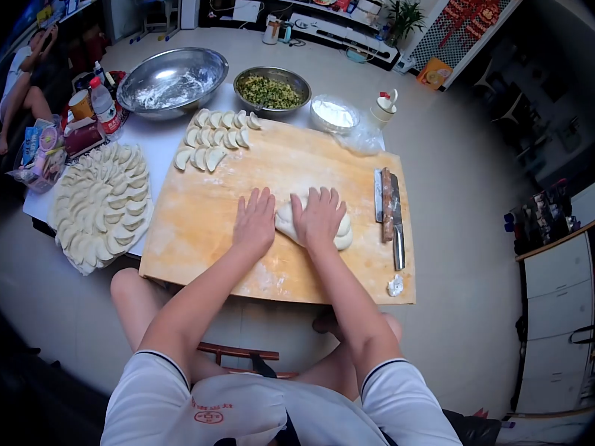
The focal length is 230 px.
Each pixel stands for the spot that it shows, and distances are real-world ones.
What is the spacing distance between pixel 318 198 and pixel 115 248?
1.646ft

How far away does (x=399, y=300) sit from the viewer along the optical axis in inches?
20.66

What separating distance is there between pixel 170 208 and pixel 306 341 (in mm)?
723

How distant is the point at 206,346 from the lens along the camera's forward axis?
73.0 cm

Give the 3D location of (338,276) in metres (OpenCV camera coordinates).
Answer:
(0.073, 0.097, 0.402)

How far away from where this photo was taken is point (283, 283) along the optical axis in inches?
19.14

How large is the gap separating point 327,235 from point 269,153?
0.29 m

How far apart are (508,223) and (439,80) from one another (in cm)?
190.1

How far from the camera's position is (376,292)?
0.52 m

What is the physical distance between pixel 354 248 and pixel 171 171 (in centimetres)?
49.8

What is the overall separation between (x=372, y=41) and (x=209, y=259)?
2.35 m

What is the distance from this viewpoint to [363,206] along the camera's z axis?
1.973ft

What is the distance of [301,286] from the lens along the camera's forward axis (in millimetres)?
484

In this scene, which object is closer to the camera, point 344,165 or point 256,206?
point 256,206

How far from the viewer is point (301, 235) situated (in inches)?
18.33

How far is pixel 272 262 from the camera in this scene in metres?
0.49

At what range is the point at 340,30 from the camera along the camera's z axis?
4.973ft

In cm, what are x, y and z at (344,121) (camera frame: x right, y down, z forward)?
(16.3, -35.6, 73.4)

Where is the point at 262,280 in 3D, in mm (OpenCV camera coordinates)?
(-73, 120, 467)
